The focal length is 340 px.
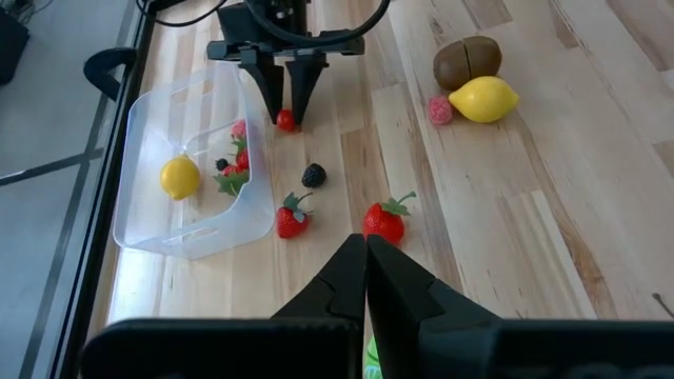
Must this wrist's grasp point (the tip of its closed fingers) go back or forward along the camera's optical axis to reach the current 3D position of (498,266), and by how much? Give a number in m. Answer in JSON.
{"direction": "forward", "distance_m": 0.167}

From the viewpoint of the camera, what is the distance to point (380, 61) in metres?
0.41

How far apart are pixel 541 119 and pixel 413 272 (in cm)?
30.9

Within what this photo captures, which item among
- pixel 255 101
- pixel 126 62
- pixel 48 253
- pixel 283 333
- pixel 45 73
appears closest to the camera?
pixel 283 333

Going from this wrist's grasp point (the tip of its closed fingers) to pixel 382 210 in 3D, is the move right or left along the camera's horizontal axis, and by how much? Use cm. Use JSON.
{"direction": "right", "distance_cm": 2.8}

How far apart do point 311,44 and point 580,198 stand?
27.7cm

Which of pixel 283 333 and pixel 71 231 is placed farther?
pixel 71 231

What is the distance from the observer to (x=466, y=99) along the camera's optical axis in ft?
1.06

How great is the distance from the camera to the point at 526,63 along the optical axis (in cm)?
34.8

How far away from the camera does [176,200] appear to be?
410mm

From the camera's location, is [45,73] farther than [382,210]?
Yes

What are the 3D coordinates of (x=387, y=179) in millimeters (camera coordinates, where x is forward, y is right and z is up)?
(340, 47, 13)

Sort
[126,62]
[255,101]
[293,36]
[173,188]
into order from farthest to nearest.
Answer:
[126,62] > [255,101] > [173,188] > [293,36]

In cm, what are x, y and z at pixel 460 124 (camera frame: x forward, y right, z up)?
(34.1, 12.1, 6.8)

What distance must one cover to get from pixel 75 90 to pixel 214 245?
8.541 feet

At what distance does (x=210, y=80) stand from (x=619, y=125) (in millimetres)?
485

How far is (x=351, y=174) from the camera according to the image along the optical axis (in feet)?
1.16

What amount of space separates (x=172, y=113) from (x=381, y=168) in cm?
32.5

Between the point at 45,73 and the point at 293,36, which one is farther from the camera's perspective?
the point at 45,73

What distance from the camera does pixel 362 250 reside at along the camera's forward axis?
91 mm

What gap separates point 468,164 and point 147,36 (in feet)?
1.86

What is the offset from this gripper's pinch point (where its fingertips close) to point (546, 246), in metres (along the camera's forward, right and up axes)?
(0.163, 0.156, -0.025)

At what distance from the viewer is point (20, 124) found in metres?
2.27

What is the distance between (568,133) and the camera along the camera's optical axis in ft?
1.00

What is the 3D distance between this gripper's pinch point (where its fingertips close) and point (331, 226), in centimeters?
22.8

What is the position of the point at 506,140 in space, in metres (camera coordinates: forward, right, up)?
(0.320, 0.157, 0.049)

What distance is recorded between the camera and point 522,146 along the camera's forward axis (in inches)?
12.31
